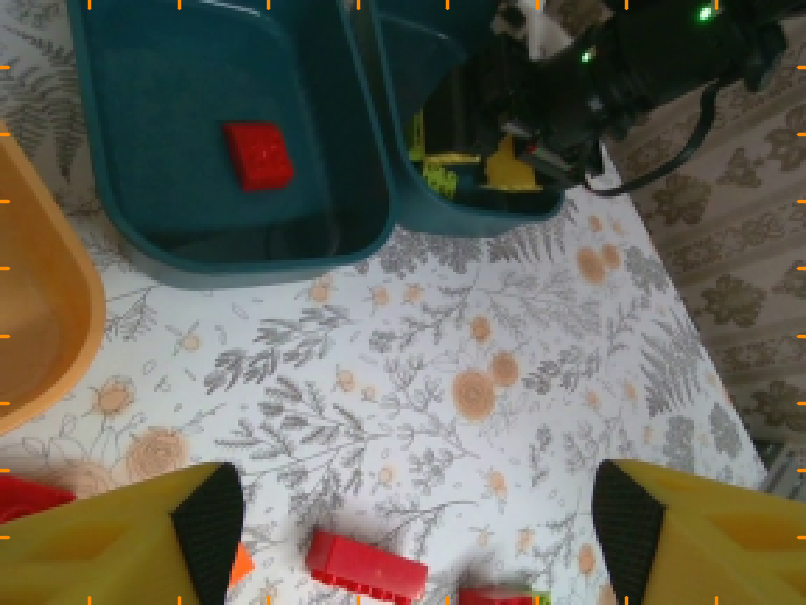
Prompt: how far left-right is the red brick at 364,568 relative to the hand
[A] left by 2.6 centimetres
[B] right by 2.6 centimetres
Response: A

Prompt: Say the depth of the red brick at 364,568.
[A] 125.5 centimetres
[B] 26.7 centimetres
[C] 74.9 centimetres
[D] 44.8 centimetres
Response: B

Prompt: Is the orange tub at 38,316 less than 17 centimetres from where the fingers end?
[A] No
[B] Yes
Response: A

